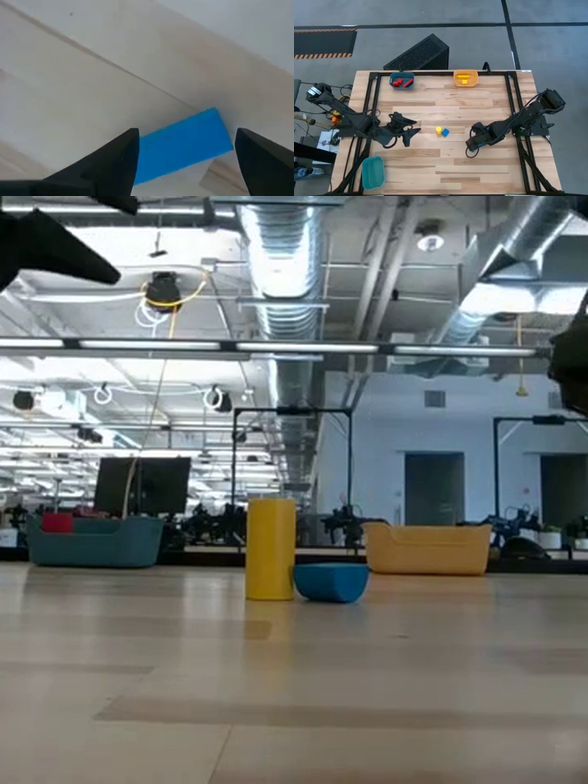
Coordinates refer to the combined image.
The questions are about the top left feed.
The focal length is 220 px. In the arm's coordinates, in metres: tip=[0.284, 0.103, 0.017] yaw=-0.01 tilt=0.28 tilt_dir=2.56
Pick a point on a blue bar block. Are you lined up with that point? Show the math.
Blue bar block: at (179, 146)
Where the gripper would land: (194, 126)
Error right in the image ~ -0.008 m
Error up in the image ~ -0.011 m
Image right, in the arm's axes = (cos(yaw), sin(yaw)) = (cos(-0.01), sin(-0.01)) = (1.000, -0.010)
Image up, in the arm's axes = (-sin(yaw), cos(yaw)) = (0.010, 1.000)
Move = error right * image right + error up * image up = -0.008 * (1.000, -0.010) + (-0.011) * (0.010, 1.000) = (-0.008, -0.011) m
Target = tip + move = (0.284, 0.103) + (-0.008, -0.011) = (0.276, 0.092) m
Distance to move = sqrt((-0.008)**2 + (-0.011)**2) = 0.014 m
Lined up (within 0.02 m)? 0.014 < 0.02, so yes
